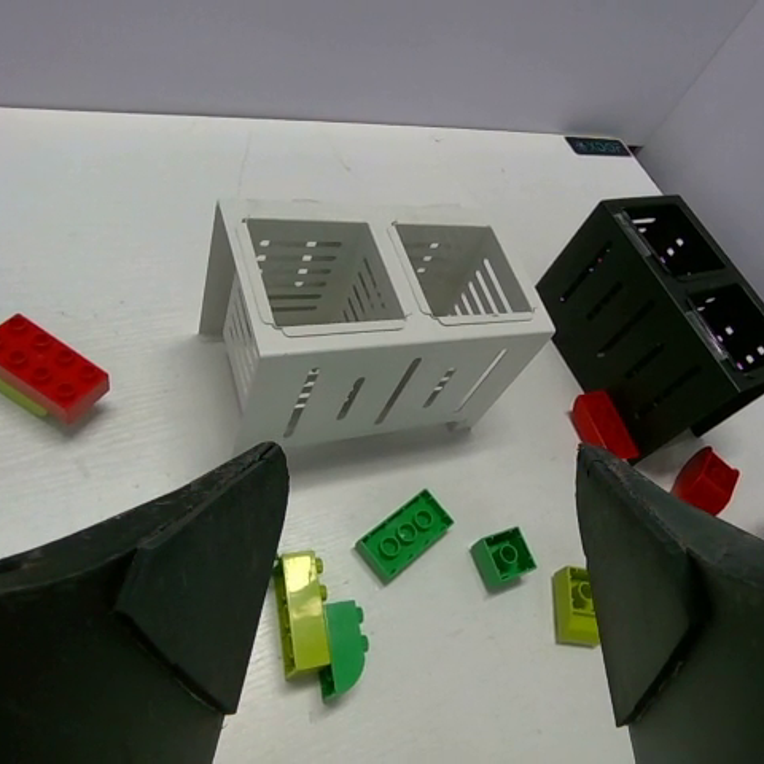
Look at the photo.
If someone assumed the red lego at (34, 366) was exactly as large as the white box at (327, 354), would they overestimate or underestimate the size of the red lego at (34, 366)?
=> overestimate
Which border of the frame, right or left, lies nearest the red lego at (34, 366)?
=> left
Is the black box at (662, 327) closer to the image's left edge than to its right edge?
=> no
Would the test x > width / 2 evaluate to true for the red lego at (34, 366)?
=> no
